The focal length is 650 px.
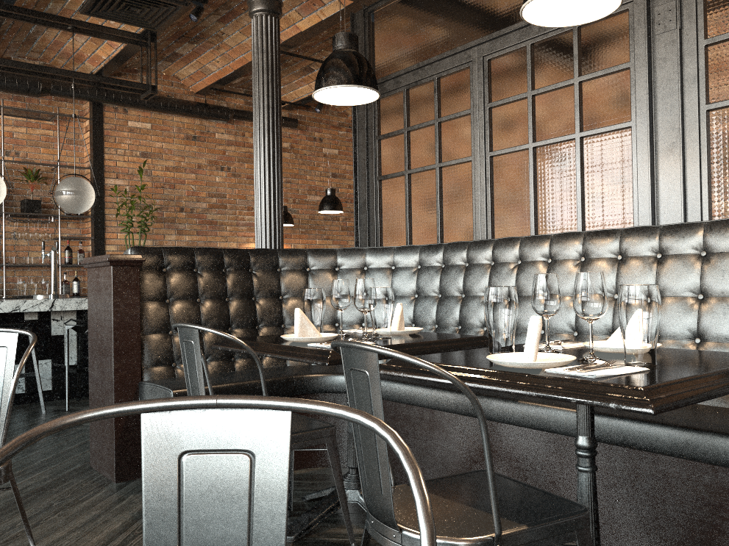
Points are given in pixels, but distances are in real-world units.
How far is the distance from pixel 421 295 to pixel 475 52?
1.58 metres

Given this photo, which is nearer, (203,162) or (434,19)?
(434,19)

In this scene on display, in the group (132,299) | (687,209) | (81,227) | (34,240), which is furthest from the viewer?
(81,227)

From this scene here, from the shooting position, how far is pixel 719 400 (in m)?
2.42

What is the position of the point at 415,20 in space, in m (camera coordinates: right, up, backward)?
(0.35, 1.77, -4.56)

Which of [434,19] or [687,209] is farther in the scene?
[434,19]

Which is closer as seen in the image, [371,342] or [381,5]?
[371,342]

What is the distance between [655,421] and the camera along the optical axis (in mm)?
2158

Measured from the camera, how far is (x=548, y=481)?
2503 mm

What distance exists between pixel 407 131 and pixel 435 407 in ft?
7.61

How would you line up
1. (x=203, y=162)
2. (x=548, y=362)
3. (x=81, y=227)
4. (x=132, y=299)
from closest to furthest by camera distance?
(x=548, y=362)
(x=132, y=299)
(x=81, y=227)
(x=203, y=162)

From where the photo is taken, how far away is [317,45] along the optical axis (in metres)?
7.42

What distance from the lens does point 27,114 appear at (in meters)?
7.61

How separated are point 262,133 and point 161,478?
13.1 ft

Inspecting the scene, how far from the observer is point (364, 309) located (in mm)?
2512

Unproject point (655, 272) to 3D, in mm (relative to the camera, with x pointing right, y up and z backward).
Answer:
(1213, 3, -2717)

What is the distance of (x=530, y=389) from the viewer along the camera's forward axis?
4.93 ft

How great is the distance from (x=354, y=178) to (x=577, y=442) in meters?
3.48

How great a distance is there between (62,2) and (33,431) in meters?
6.60

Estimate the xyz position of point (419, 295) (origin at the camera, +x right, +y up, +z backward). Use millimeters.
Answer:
(322, -129, -3806)

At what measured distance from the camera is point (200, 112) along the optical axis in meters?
8.25

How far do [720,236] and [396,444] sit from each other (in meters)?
2.33

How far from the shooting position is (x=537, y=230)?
3.76 metres
